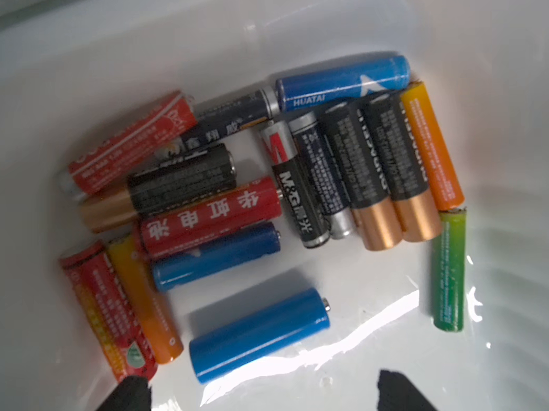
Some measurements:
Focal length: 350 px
remaining stroke from fingertips to the dark blue battery located at x=250, y=243 = 32 mm
fingertip-to-green battery located at x=450, y=243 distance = 77 mm
wrist cam up-down from the gripper's centerline to the dark blue battery located at x=250, y=243 = Up: 17 mm
